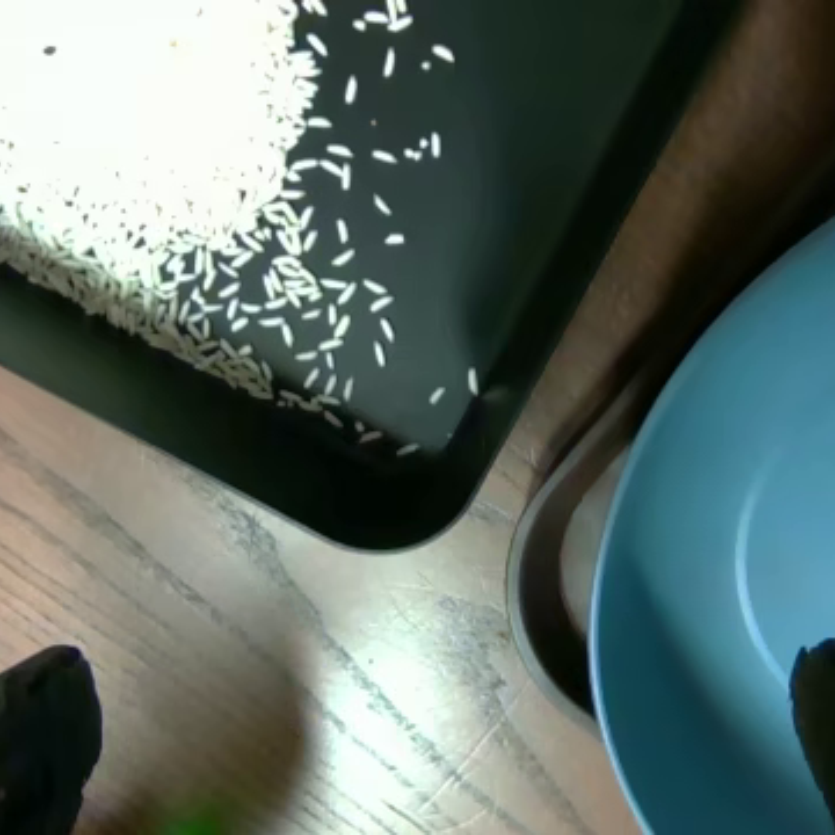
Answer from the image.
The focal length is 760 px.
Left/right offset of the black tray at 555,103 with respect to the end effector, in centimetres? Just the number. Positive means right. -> 2.9
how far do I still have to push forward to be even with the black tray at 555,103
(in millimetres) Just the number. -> 129
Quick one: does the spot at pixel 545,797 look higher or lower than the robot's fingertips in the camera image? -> lower
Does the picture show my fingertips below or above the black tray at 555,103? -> below
